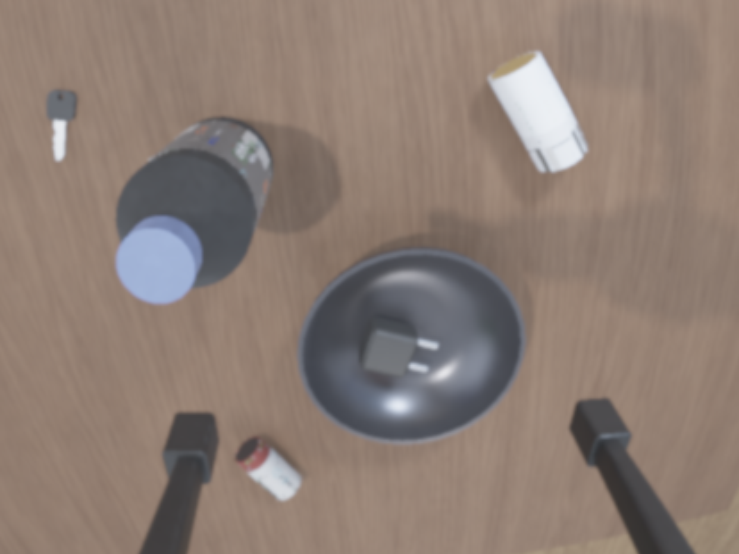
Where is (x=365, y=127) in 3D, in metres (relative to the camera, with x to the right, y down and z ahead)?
(-0.002, -0.086, 0.320)

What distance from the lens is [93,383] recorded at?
1.256 feet

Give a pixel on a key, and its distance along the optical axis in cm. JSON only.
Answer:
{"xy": [61, 115], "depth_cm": 29.6}

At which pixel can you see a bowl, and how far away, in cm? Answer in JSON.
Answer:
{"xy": [440, 315], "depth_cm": 37.1}

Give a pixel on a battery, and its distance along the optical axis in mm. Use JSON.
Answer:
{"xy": [539, 111], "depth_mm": 288}

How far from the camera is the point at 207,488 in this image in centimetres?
43.5

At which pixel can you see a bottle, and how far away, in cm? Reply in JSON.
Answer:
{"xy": [193, 209], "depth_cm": 20.9}

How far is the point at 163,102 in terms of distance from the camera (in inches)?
11.94

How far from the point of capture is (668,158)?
1.102 feet

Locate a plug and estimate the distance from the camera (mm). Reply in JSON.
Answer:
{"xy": [391, 347], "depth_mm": 353}

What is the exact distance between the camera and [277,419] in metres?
0.406

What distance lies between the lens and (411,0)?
29.0cm

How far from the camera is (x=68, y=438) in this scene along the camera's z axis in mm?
405

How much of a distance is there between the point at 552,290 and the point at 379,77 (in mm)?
181

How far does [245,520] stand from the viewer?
1.491ft

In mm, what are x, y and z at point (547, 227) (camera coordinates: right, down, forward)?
(115, -33, 353)
